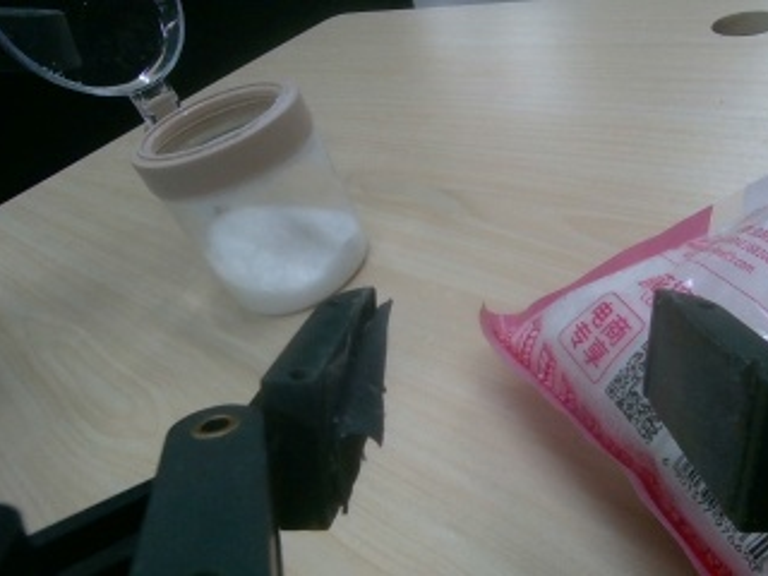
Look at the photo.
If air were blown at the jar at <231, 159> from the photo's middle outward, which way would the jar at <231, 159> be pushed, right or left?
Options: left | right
left
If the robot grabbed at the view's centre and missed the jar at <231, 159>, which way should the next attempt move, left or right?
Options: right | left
left
